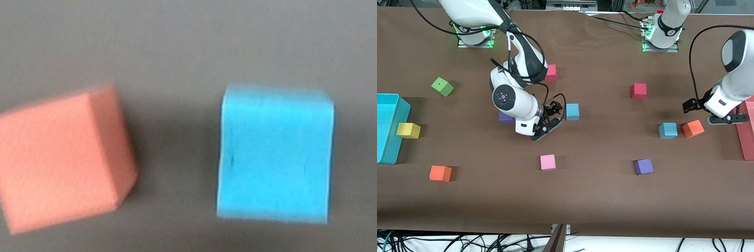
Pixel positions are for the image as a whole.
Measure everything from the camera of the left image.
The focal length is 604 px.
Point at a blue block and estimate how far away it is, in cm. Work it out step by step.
Location: (275, 153)
Endpoints: (221, 152), (331, 158)
Size in pixels = √((331 − 221)² + (158 − 152)²) = 110 px
True size ≈ 5.6 cm
Depth = focal length × true size / size in pixels = 604 × 5.6 / 110 = 30.7 cm
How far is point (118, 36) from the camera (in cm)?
36.3
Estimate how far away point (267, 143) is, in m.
0.306
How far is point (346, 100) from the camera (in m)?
0.366
